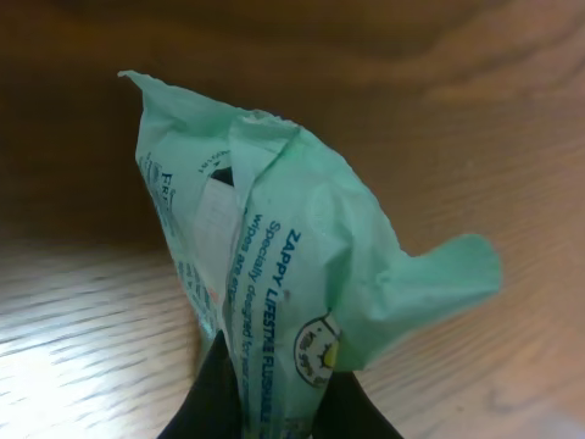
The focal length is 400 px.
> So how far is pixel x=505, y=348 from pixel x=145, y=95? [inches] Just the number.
10.7
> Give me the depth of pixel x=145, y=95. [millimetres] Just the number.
94
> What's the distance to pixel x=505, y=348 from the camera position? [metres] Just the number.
0.268
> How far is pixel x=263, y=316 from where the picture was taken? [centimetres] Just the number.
6.5
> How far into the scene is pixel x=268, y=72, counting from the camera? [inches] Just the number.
4.6
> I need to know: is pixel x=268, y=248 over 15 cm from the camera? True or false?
False.
